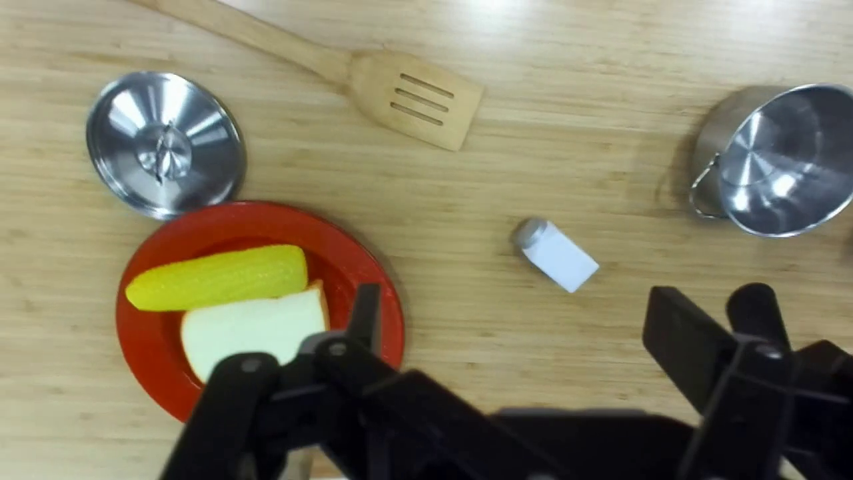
Considering the gripper fingers open to 6 cm, is the lid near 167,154 too wide to fit between them?
A: Yes
B: No
A
In the wrist camera's frame, what's the left/right, up/down and forward/back translation from the lid near 167,154 to the red plate near 238,225?
A: right 5 cm, down 6 cm, forward 2 cm
B: right 5 cm, up 6 cm, forward 2 cm
C: left 5 cm, up 6 cm, forward 2 cm
D: left 5 cm, down 6 cm, forward 2 cm
A
